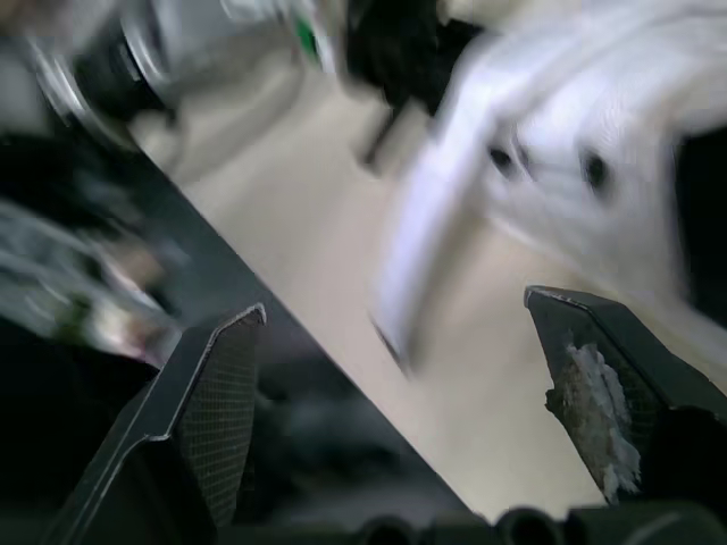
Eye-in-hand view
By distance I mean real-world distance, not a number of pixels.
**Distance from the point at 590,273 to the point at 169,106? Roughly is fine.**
Around 24 cm, point to point.

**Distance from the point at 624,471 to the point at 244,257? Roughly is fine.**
Around 26 cm, point to point.

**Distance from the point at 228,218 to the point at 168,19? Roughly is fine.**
Around 13 cm, point to point.

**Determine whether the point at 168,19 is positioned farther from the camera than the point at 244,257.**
no

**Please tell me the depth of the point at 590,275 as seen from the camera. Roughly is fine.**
It's about 17 cm away.

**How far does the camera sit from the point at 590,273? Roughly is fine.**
I'd estimate 16 cm.

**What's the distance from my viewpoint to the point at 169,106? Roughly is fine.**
The depth is 26 cm.

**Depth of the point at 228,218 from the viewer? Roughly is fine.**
Roughly 32 cm from the viewpoint.

